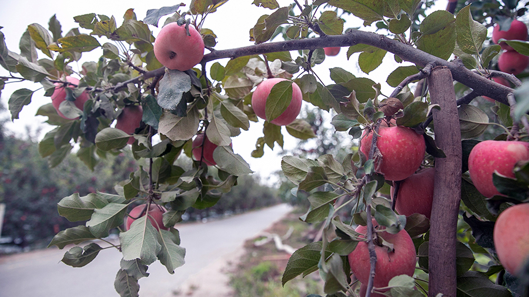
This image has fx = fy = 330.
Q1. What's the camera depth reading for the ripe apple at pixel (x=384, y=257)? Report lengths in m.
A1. 0.348 m

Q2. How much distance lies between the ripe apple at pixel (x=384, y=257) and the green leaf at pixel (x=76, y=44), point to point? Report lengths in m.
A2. 0.593 m

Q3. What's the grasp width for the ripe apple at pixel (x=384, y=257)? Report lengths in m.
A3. 0.074 m

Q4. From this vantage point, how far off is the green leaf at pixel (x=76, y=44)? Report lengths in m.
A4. 0.573 m

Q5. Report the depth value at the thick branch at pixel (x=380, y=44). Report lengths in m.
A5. 0.438 m

